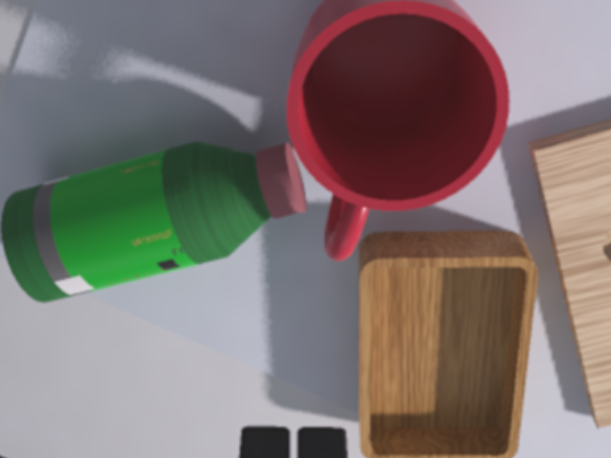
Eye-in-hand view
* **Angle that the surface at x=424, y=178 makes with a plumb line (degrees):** 0 degrees
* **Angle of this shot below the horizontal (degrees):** 62 degrees
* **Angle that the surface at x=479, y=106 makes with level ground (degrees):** 89 degrees
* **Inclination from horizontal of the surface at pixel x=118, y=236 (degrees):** 11 degrees
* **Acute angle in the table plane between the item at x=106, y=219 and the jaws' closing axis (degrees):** 18 degrees
